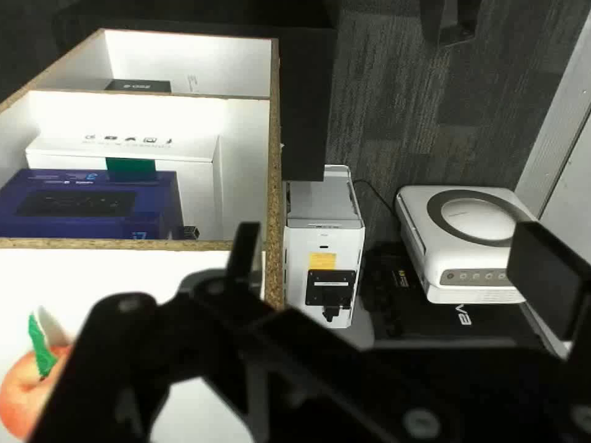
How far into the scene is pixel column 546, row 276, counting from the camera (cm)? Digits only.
13.6
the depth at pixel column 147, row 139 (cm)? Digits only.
52.5
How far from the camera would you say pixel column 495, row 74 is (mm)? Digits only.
1247
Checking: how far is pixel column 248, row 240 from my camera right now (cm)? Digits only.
14.1
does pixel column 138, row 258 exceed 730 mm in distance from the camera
No.
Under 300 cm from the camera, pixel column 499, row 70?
Yes.
